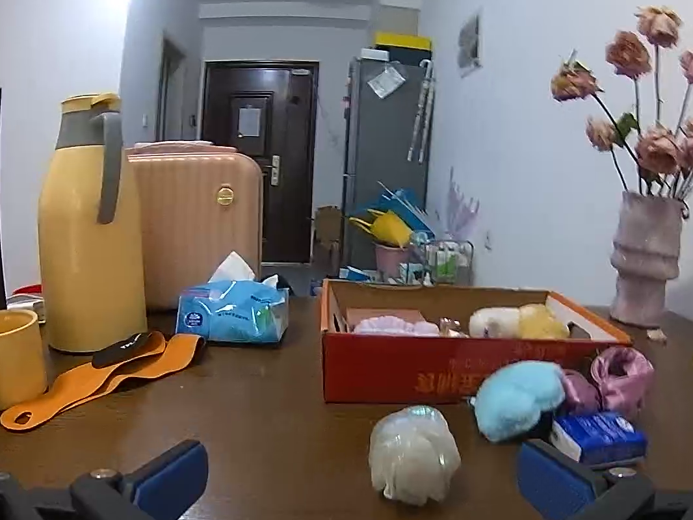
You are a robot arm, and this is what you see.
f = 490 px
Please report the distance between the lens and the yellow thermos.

approx. 0.481 m

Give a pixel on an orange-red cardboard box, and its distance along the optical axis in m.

(x=451, y=376), 0.454 m

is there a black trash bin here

no

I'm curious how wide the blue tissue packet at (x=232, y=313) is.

approx. 0.081 m

